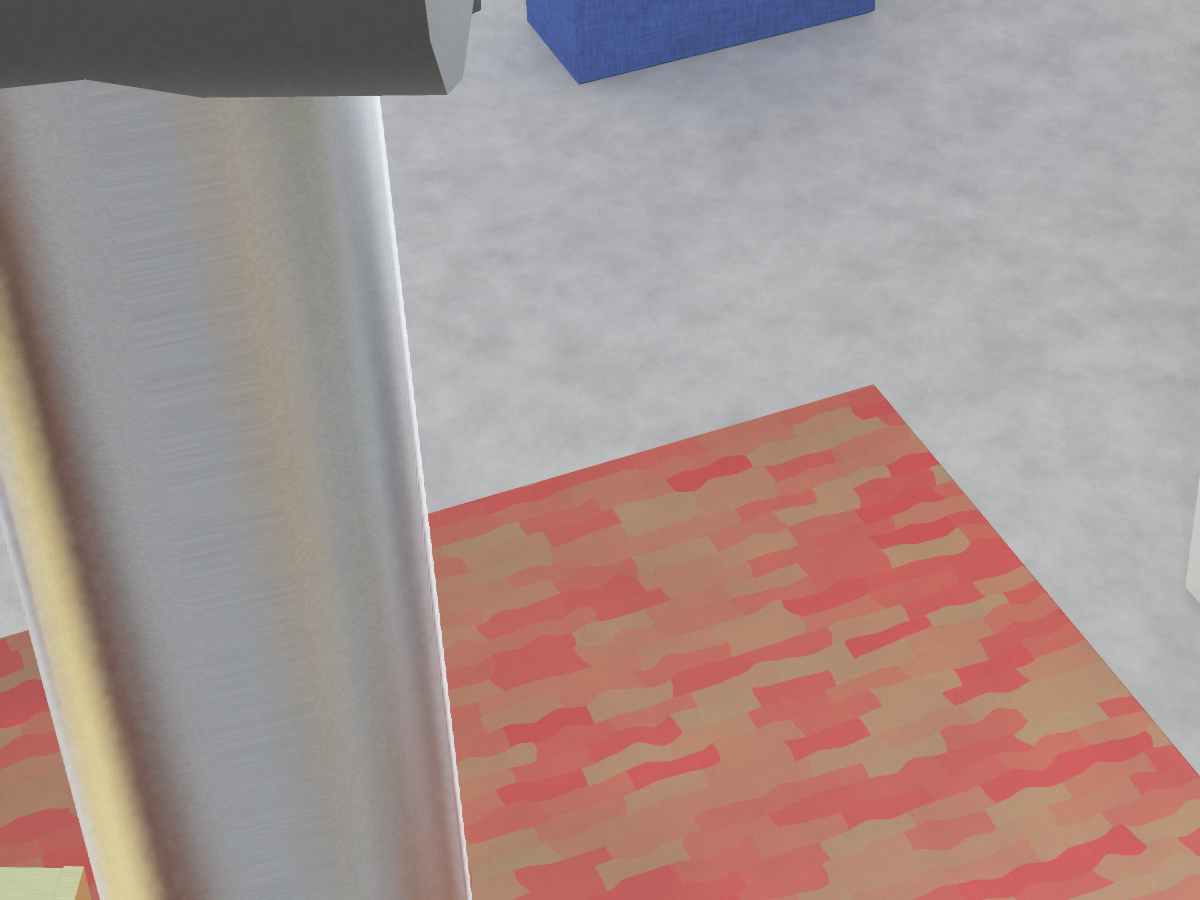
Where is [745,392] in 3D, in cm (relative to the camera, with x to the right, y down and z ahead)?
(15.7, -6.2, 294.8)

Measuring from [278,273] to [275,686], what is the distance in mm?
95

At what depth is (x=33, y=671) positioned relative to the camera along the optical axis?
1315 mm

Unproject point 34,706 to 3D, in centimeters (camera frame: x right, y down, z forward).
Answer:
(-26.9, 12.2, 129.6)

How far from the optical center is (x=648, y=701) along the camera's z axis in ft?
4.211

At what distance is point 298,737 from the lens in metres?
0.521

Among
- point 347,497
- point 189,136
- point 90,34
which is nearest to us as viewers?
point 90,34

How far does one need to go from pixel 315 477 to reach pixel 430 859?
124 mm

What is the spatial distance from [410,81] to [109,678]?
0.153 metres

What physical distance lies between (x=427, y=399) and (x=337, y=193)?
251.1 centimetres

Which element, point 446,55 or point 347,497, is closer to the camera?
point 446,55

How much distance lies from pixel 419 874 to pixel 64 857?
0.684 m

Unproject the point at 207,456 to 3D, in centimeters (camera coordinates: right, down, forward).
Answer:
(-6.8, 0.1, 46.9)

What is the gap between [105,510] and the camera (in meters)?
0.478

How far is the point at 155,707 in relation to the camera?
1.683 ft

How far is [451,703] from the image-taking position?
128.7 cm

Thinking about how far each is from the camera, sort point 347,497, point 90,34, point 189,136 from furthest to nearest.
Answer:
point 347,497 > point 189,136 > point 90,34

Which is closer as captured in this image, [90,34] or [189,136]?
[90,34]

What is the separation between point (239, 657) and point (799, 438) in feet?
3.109

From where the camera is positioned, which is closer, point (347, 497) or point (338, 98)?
point (338, 98)

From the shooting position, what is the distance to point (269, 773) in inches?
20.71

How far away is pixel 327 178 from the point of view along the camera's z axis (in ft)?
1.469

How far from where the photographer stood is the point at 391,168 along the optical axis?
332.2cm
